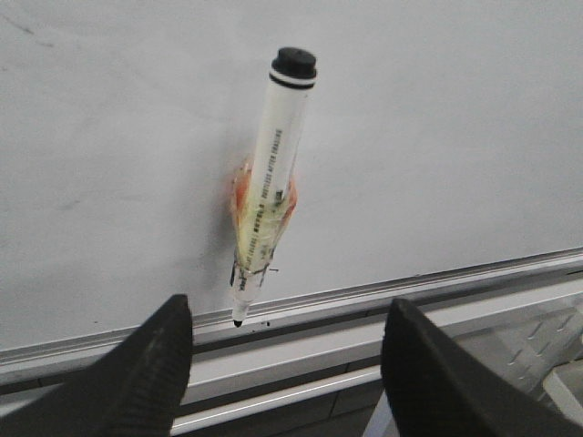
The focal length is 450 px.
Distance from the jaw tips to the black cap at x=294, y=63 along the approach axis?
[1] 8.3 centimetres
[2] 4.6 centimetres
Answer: [2]
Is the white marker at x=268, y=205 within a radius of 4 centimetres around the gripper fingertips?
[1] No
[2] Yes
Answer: [1]
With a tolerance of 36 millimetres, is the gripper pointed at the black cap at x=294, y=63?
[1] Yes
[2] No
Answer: [2]
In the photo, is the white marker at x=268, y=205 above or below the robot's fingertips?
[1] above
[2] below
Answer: [1]
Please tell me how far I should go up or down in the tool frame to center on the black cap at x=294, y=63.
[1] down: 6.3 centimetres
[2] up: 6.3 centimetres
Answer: [2]
